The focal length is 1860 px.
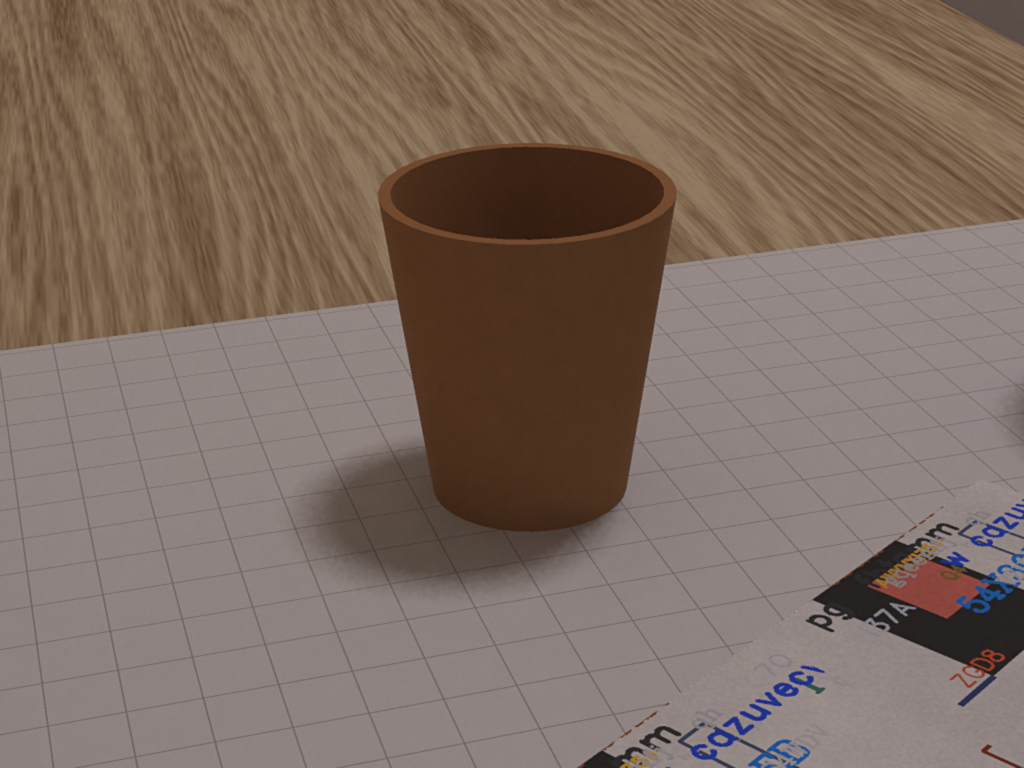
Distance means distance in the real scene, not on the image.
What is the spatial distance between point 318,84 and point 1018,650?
565 mm

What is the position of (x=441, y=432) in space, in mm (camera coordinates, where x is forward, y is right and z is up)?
(461, -17, -12)

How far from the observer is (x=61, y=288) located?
61.3cm

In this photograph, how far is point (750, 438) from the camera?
1.671 feet

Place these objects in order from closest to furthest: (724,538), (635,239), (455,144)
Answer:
(635,239) < (724,538) < (455,144)

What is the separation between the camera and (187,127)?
0.768 m

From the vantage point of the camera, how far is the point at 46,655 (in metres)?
0.418

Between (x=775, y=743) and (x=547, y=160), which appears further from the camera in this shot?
(x=547, y=160)

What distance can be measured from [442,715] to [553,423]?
3.30 inches

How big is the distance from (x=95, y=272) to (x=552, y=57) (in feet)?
0.988

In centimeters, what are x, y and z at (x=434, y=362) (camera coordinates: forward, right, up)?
(44.9, -1.9, 0.5)

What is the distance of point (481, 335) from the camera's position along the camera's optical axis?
1.430 feet

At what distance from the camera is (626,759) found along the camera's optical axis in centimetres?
28.7

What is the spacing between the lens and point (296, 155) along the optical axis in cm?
73.4

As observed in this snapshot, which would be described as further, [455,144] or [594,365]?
[455,144]

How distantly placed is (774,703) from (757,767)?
0.68 inches

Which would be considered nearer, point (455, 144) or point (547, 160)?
point (547, 160)

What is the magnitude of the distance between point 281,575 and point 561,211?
0.395 ft

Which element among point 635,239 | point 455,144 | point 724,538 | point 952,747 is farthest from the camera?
point 455,144

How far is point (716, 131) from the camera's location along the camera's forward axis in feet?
2.475

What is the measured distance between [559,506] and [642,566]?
2.7cm

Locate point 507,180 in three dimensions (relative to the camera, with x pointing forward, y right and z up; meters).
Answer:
(0.485, -0.001, 0.053)

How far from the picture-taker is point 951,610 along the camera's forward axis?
1.062ft
